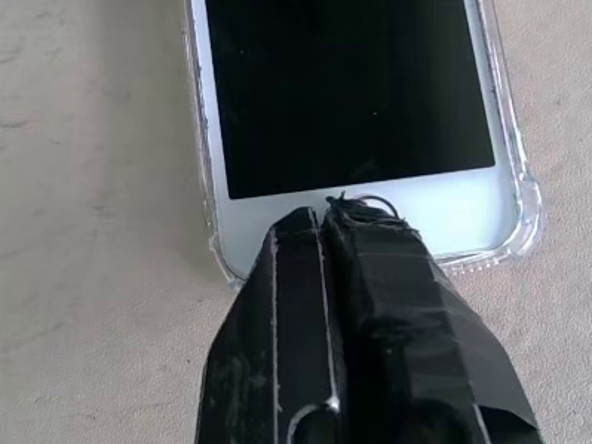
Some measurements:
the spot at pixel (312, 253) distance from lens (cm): 8
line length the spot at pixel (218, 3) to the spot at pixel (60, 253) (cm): 6
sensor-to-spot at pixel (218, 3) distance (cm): 11
